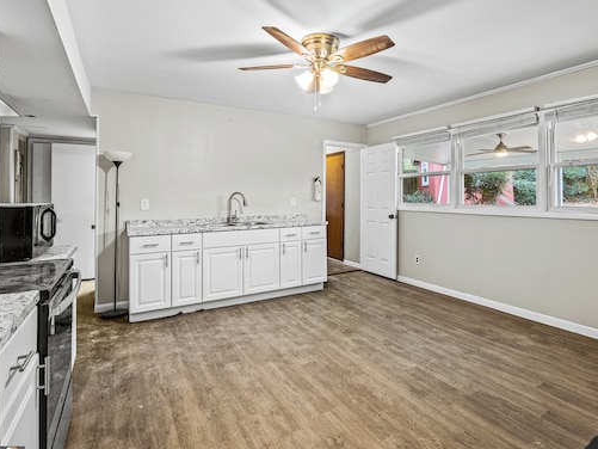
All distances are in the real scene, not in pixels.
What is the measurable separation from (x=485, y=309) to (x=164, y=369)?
3118 millimetres

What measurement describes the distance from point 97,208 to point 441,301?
390cm

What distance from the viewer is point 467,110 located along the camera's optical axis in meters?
3.91

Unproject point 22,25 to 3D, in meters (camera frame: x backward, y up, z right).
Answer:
(-1.93, 1.03, -1.42)

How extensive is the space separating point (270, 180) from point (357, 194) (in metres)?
1.82

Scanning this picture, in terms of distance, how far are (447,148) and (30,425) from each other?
14.3 ft

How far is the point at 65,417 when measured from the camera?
5.93 ft

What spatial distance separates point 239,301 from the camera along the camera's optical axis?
13.5 feet

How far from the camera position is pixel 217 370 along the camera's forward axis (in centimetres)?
256

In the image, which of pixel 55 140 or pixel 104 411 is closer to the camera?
pixel 104 411

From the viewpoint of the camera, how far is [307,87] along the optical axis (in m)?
2.79

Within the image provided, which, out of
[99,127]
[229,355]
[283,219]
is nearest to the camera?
[229,355]

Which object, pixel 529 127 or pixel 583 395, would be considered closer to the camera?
pixel 583 395

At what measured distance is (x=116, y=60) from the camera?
123 inches

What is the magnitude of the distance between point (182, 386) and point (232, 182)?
2700 mm

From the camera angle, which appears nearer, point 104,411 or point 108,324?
point 104,411

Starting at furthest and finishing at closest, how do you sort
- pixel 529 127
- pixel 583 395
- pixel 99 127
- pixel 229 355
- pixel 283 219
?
1. pixel 283 219
2. pixel 99 127
3. pixel 529 127
4. pixel 229 355
5. pixel 583 395

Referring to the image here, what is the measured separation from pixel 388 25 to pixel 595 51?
176cm

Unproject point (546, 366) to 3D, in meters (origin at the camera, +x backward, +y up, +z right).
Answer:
(-2.40, -1.02, 1.78)

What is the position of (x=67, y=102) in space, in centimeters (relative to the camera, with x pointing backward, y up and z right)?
(-337, 111, -207)

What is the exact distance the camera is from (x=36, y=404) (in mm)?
1358

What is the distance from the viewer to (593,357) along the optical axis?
249cm

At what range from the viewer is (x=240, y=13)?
227 cm
